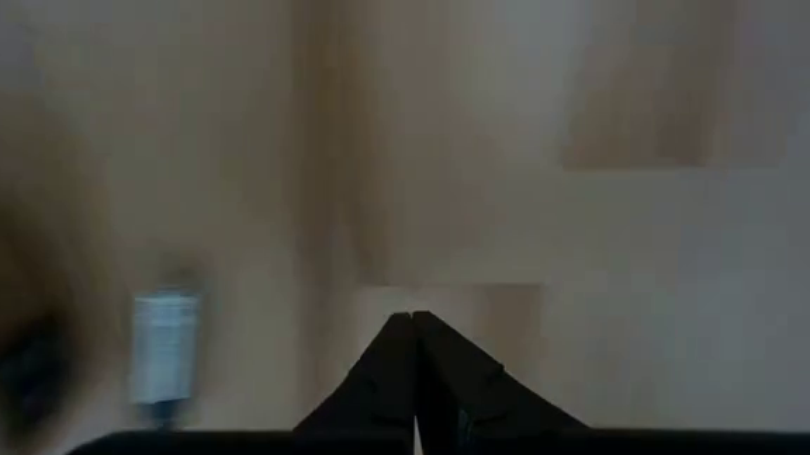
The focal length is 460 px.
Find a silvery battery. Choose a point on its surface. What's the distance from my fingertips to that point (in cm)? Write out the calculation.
Where the fingertips would meet: at (405, 336), depth ~ 11.0 cm
Silvery battery: at (165, 325), depth ~ 12.4 cm
Ahead = object depth - fingertip depth = 12.4 - 11.0 = 1.4 cm
Right of the fingertips ~ -6.4 cm
Down from the fingertips ~ 0.0 cm
Distance = sqrt(ahead**2 + right**2 + down**2) = sqrt(1.4**2 + (-6.4)**2 + 0.0**2) = 6.6 cm
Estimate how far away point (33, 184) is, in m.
0.108
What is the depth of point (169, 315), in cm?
12.2
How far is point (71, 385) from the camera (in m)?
0.130
